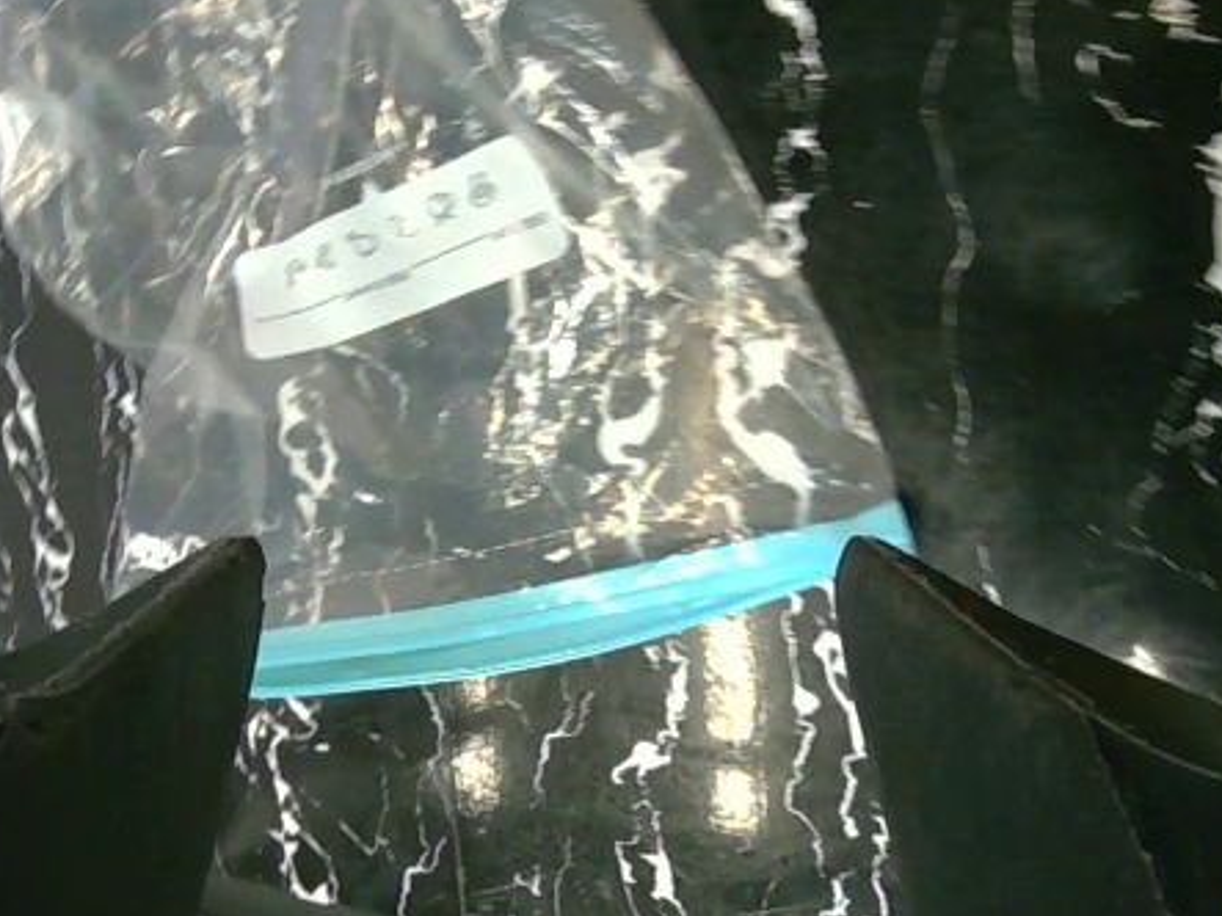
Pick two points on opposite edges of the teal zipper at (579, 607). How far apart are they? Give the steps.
Real size ~ 2.2 cm
Endpoints: (574, 581), (589, 654)
Apparent size = sqrt((589 - 574)**2 + (654 - 581)**2) = 75 px
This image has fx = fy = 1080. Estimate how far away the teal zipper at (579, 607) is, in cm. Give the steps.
Distance from the camera = focal length * real size / apparent size = 1080 * 2.2 / 75 = 31.7 cm
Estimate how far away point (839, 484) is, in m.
0.295
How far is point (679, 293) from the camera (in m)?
0.310
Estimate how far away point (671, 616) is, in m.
0.308
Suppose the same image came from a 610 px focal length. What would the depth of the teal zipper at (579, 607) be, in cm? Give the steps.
Distance from the camera = focal length * real size / apparent size = 610 * 2.2 / 75 = 17.9 cm
